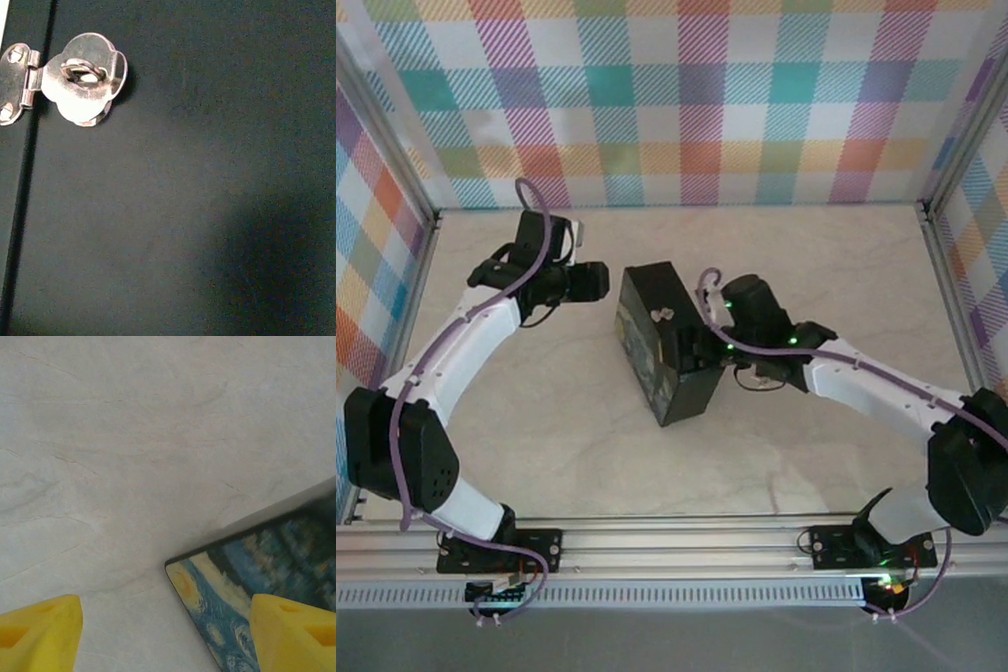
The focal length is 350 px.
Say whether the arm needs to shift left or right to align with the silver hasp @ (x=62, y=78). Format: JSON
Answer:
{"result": "left"}
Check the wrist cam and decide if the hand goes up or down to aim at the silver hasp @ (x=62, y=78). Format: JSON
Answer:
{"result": "up"}
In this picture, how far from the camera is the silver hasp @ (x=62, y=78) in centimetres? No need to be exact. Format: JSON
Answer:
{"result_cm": 9}
